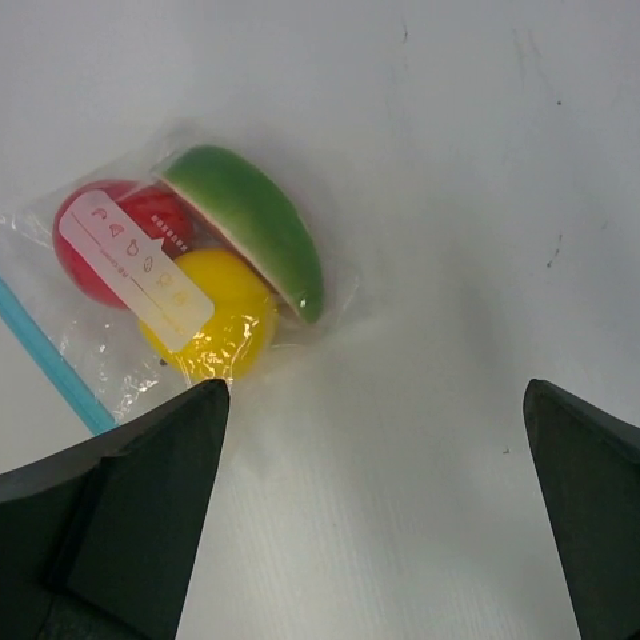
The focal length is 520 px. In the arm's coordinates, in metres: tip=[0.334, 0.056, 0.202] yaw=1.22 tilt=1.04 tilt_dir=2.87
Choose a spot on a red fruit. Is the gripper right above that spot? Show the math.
Red fruit: pixel (142, 203)
Where the gripper would land: (420, 403)
Error right in the image: about -0.150 m
Error up in the image: about 0.112 m
Image right, in the arm's axes = (cos(yaw), sin(yaw)) = (cos(1.22), sin(1.22)) = (0.344, 0.939)
Image up, in the arm's axes = (-sin(yaw), cos(yaw)) = (-0.939, 0.344)
Move = error right * image right + error up * image up = -0.150 * (0.344, 0.939) + 0.112 * (-0.939, 0.344) = (-0.157, -0.102) m
New position = tip + move = (0.334, 0.056) + (-0.157, -0.102) = (0.177, -0.046) m
Length of the move = sqrt((-0.157)^2 + (-0.102)^2) = 0.187 m
Lined up (within 0.02 m)? 0.187 >= 0.02, so no
